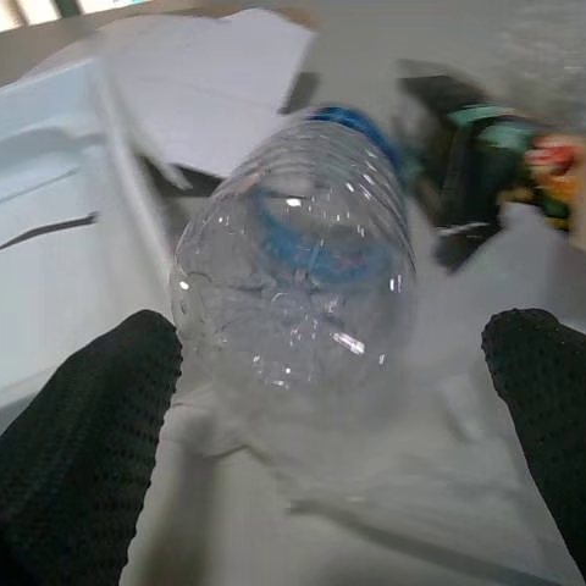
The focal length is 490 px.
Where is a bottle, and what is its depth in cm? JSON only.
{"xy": [294, 274], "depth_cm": 11.2}
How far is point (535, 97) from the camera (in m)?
0.161
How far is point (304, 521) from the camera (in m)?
0.108
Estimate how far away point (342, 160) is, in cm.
12.3
